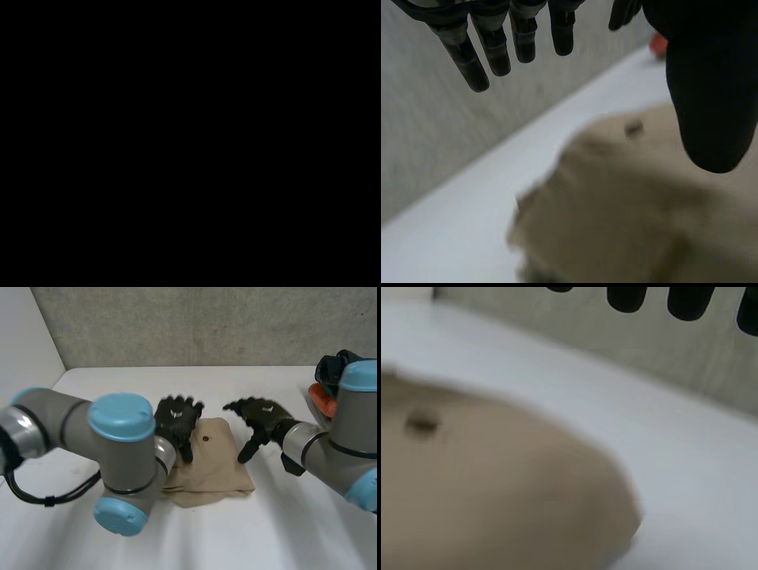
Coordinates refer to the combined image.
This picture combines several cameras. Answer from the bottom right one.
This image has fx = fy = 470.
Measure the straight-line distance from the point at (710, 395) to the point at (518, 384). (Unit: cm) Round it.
Approximately 29 centimetres.
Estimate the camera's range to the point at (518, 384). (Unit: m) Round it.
Approximately 0.55 metres.
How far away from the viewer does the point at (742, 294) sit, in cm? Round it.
Approximately 63 centimetres.
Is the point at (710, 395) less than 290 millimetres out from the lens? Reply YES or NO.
NO.
